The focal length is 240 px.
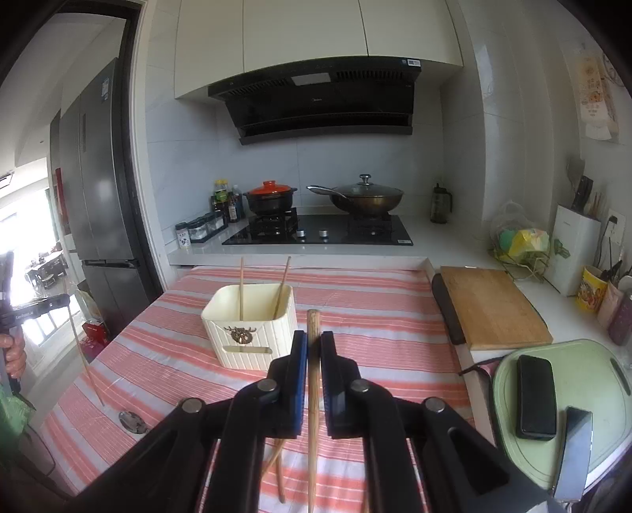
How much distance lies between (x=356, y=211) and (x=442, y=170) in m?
0.619

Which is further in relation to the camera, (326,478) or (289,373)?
(326,478)

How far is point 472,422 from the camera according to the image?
0.905 feet

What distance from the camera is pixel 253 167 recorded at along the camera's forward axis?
1275 millimetres

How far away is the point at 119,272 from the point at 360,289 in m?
1.228

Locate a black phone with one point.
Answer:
[535,397]

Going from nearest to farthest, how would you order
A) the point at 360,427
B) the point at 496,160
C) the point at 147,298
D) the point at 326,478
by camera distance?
the point at 360,427 → the point at 326,478 → the point at 496,160 → the point at 147,298

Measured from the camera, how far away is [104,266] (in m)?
1.035

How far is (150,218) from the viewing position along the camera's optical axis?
2.679ft

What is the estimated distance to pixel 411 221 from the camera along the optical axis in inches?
43.22

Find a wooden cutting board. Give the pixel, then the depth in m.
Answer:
(490, 312), 0.405 m

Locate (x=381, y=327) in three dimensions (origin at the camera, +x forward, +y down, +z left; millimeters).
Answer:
(523, 123, -158)

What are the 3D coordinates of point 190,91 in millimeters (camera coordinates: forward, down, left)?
(773, -830, 553)

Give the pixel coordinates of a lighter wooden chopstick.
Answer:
(313, 328)

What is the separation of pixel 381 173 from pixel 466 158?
480 mm

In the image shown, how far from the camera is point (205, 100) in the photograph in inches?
38.10

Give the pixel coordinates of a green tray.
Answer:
(579, 376)

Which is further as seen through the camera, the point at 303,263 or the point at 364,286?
the point at 303,263

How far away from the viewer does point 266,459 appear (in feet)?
0.895

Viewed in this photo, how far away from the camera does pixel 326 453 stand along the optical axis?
28.1 cm

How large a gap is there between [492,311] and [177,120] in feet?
4.542
